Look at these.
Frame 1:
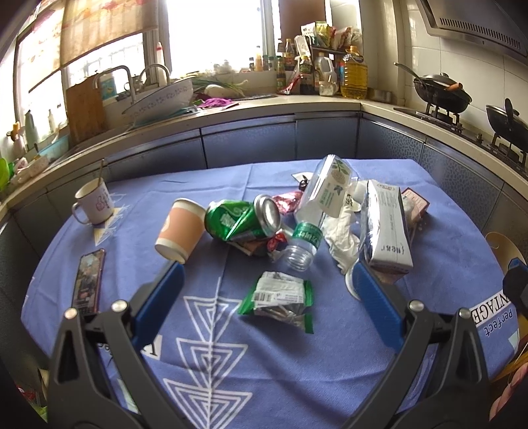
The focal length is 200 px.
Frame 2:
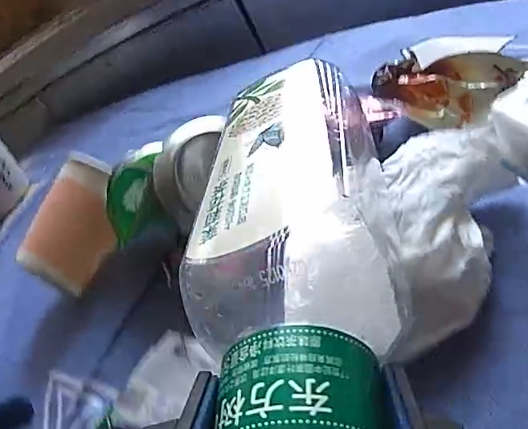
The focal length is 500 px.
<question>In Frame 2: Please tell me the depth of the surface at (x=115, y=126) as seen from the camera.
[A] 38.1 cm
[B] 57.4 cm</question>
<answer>B</answer>
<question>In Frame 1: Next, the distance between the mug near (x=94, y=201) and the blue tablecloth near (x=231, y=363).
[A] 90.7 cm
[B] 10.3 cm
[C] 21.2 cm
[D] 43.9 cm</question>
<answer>D</answer>
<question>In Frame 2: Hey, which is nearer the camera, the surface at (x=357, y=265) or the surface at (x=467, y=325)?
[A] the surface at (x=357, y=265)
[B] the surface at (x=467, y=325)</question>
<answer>A</answer>
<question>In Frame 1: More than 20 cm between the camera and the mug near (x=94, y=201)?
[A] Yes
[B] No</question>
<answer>A</answer>
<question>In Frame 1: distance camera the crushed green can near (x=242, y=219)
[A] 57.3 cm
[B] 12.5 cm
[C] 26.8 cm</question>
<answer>C</answer>
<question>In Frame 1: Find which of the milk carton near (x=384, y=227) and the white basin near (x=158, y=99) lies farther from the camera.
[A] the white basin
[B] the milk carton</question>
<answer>A</answer>
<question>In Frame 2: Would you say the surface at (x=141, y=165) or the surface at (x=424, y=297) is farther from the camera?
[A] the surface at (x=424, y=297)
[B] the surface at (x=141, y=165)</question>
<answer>B</answer>
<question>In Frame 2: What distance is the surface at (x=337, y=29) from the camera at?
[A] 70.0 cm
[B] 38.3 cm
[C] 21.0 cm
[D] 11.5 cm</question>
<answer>A</answer>
